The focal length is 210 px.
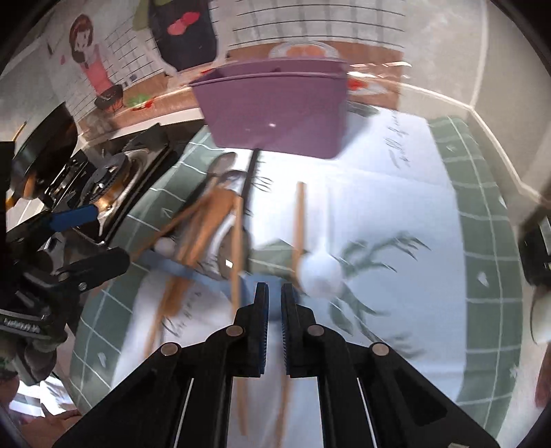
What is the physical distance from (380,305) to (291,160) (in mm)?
183

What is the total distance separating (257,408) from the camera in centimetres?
11.4

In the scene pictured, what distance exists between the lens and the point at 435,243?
0.513 feet

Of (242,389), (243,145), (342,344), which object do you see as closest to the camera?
(342,344)

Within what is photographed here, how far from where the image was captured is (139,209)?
0.22 metres

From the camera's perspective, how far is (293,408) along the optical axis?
111 millimetres

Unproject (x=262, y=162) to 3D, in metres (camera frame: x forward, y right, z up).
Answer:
(0.246, -0.015, 0.086)

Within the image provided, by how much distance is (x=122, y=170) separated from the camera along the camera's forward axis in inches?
10.40

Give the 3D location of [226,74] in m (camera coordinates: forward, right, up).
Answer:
(0.238, -0.069, 0.232)

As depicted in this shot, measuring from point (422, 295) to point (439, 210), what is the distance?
0.10 metres

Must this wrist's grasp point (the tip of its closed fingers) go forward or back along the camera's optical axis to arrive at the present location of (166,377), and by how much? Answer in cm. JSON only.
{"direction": "back", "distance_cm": 8.0}

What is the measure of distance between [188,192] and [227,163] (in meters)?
0.06

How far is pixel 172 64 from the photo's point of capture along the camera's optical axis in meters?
0.32

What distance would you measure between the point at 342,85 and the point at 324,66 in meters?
0.07

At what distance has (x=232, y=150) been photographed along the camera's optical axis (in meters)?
0.27

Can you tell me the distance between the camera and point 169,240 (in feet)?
0.67

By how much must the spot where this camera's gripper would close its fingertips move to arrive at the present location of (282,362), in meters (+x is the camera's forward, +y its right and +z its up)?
(0.001, 0.004, -0.054)

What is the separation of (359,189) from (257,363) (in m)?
0.19

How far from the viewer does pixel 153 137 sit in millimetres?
278

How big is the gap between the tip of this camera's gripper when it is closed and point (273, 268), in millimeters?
46

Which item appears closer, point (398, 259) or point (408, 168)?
point (398, 259)

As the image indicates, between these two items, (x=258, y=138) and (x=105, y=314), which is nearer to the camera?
(x=105, y=314)

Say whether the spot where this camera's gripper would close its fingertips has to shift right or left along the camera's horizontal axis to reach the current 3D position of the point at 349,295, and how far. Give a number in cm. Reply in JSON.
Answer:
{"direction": "right", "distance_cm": 5.6}

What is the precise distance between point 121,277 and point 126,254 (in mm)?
105

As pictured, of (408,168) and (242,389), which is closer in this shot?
(242,389)

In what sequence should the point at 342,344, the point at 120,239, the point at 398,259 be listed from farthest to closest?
the point at 120,239, the point at 398,259, the point at 342,344

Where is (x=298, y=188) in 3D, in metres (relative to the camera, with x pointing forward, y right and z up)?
(0.215, 0.025, 0.047)
